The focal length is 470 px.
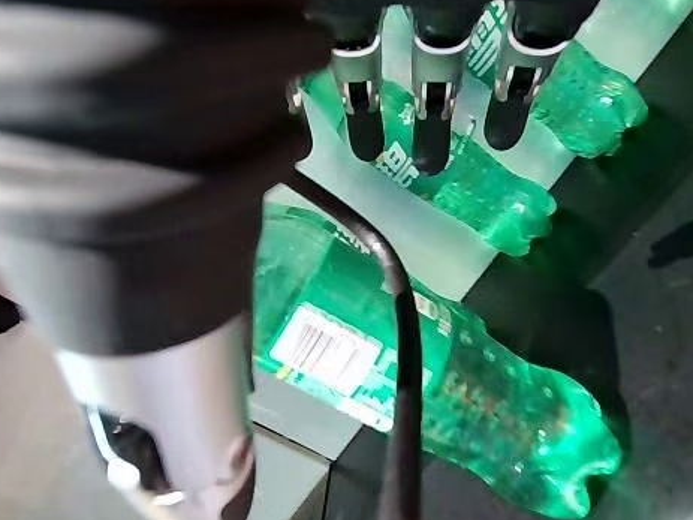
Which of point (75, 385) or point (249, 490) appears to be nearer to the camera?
point (75, 385)

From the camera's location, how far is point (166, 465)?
76mm

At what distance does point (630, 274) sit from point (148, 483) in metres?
0.246

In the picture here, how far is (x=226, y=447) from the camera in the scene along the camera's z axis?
7.9 cm

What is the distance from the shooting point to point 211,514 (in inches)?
3.32

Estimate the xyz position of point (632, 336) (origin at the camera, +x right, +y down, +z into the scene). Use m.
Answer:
(0.136, 0.036, 0.220)

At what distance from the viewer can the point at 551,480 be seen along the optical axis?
0.188 metres

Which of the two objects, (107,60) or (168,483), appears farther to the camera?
(168,483)

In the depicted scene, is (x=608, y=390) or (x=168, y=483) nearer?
(x=168, y=483)

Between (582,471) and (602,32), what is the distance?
0.336 m

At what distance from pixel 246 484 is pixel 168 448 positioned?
0.067 ft

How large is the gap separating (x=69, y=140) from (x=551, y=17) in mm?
110

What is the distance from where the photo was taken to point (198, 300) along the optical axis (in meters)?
0.062

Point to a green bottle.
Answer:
(430, 384)

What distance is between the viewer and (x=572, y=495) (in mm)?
188

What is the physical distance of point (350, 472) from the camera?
16.55 inches

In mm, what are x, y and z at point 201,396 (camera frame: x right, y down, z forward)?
(-22, 20, 71)

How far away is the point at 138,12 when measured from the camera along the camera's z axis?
0.044m
